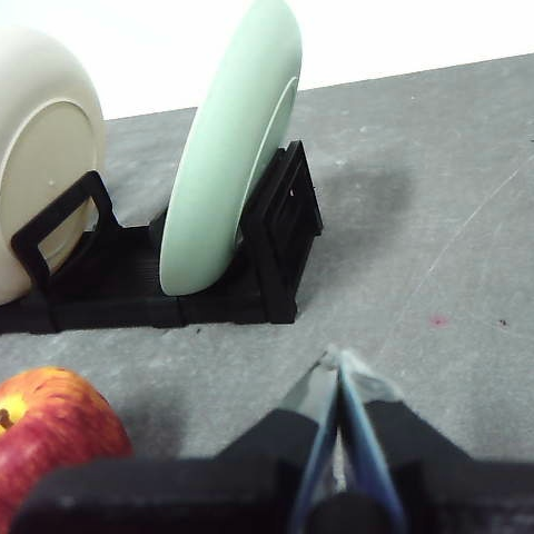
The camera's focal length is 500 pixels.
### Is it a move to the right to line the TCP up with the apple? True or false?
False

### What's the approach-axis offset to the apple from the fingertips?
55 mm forward.

### Using the camera on my hand, how far up or down is the apple from where I point?
Offset is 62 mm down.

